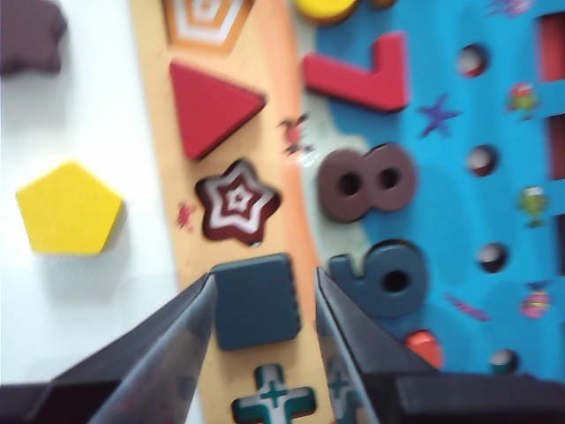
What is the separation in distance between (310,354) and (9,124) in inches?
5.74

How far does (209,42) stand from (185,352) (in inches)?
4.48

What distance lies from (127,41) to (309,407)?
0.537ft

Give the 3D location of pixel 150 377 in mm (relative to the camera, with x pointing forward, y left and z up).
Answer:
(91, 31, -37)

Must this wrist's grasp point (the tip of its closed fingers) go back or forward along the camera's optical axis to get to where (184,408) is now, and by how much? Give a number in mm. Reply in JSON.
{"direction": "back", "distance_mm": 27}

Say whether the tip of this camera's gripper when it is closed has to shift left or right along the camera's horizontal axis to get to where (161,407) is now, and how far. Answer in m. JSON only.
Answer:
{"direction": "left", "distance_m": 0.022}

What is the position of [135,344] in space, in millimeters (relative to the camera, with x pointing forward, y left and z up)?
(94, 36, -31)

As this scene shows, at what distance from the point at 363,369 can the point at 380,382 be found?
1.5cm

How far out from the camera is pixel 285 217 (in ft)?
0.525

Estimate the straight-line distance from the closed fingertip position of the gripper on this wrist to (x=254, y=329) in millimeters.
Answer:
30

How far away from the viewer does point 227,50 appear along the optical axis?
15.6 centimetres

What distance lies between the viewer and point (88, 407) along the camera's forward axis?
0.069 meters

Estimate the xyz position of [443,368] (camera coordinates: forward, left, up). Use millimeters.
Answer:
(164, -63, -64)

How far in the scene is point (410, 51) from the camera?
154 mm

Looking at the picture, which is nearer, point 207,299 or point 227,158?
point 207,299

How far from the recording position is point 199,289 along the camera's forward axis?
122 mm

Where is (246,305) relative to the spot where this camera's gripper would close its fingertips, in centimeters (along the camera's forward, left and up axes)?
(2.0, 0.8, -1.2)

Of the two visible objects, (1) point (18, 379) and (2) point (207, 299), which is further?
(1) point (18, 379)

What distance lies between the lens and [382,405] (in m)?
0.067

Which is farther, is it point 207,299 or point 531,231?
point 531,231

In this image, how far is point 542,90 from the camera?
15.6 cm

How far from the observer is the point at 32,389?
6.2 cm

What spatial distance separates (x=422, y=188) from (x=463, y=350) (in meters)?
0.068

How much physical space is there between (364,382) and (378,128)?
10.4 cm

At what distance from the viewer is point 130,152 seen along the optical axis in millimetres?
160
